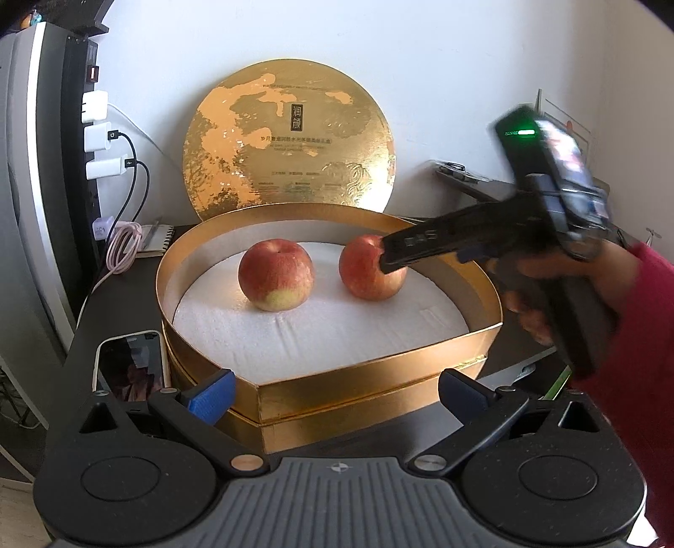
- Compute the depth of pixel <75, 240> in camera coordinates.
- 0.371 metres
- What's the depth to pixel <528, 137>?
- 0.149 metres
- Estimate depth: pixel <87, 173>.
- 0.329 metres
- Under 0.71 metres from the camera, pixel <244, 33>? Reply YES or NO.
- YES
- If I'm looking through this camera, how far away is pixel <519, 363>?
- 0.356 metres
